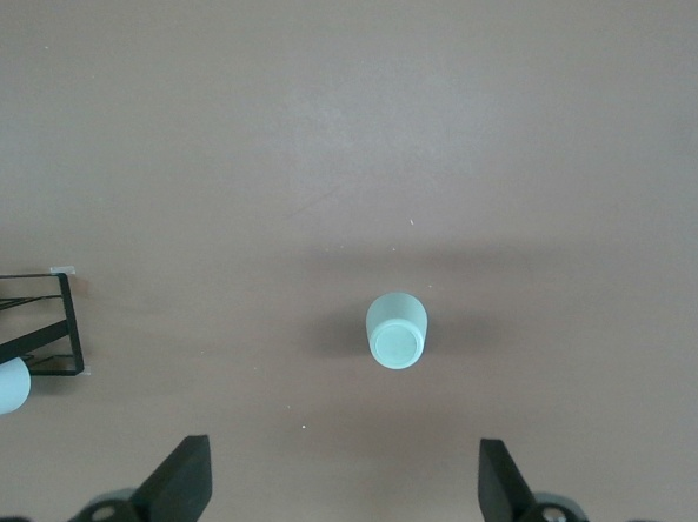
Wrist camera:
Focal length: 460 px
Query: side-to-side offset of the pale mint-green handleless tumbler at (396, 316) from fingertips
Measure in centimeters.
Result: Just about 3.1 centimeters to the right.
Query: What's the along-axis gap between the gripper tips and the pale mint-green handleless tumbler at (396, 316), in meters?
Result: About 0.317 meters, forward only.
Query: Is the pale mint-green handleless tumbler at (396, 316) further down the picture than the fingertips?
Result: No.
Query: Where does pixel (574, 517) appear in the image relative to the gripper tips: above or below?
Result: In the image, pixel (574, 517) is below the gripper tips.
